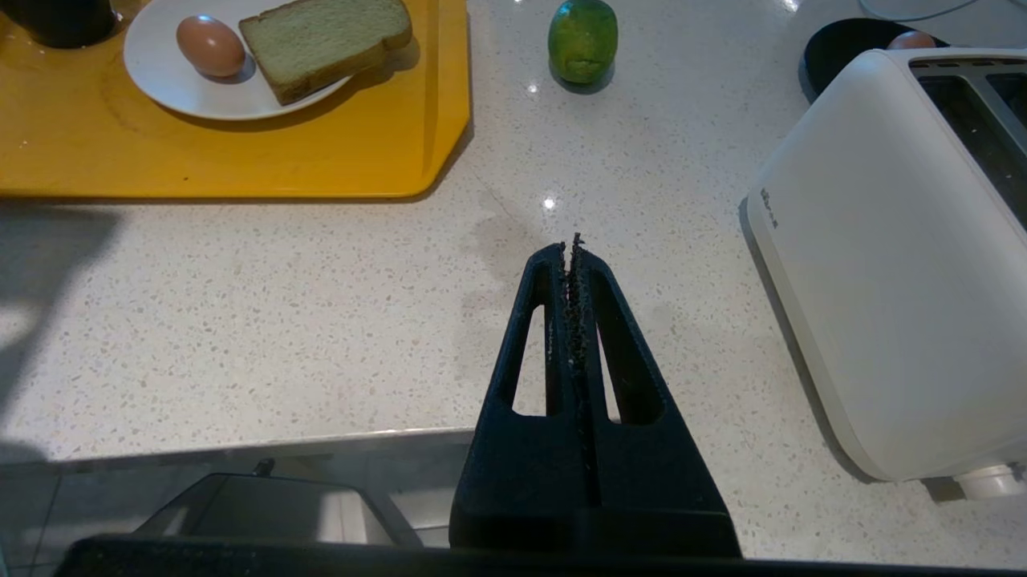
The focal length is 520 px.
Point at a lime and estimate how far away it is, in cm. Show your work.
Location: (582, 26)
Opposite edges: (548, 42), (617, 42)
Size in the image = 617 − 548 = 69 px
Physical size ≈ 5.9 cm
Distance from the camera = focal length × physical size ÷ size in the image = 520 × 5.9 ÷ 69 = 44.5 cm
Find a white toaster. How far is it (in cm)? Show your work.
Location: (889, 193)
Opposite edges: (886, 51), (886, 479)
Size in the image = 479 − 51 = 428 px
Physical size ≈ 24.2 cm
Distance from the camera = focal length × physical size ÷ size in the image = 520 × 24.2 ÷ 428 = 29.4 cm
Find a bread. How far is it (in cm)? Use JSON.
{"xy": [315, 38], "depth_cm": 42.8}
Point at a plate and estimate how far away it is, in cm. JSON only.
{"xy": [233, 98], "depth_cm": 42.1}
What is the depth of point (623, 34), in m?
0.524
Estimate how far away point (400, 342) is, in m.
0.344
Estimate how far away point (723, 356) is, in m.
0.362
